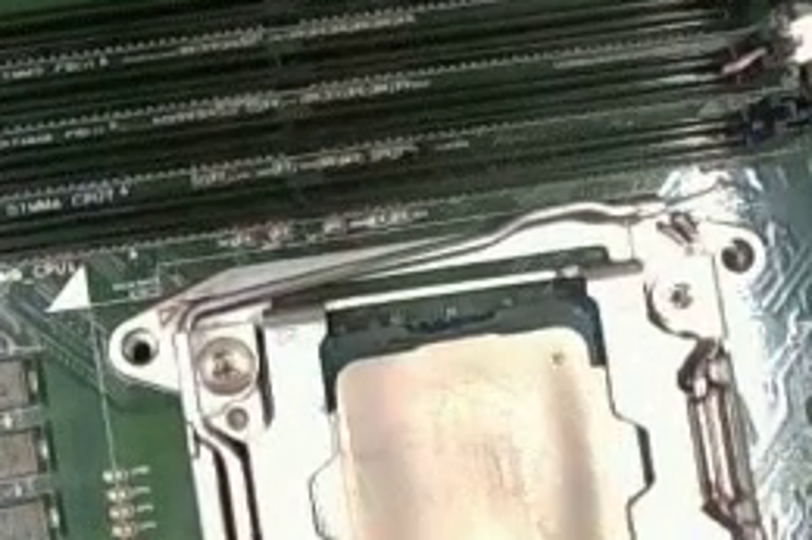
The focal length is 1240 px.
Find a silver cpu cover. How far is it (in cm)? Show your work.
Location: (263, 513)
Edges: (203, 538), (740, 439)
Span in the image = √((740 − 203)² + (538 − 439)²) = 546 px
Actual span ≈ 8.2 cm
Depth = focal length × actual span ÷ span in the image = 1240 × 8.2 ÷ 546 = 18.6 cm
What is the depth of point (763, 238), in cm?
19.6
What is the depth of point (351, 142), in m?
0.191
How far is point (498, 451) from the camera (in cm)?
18.3
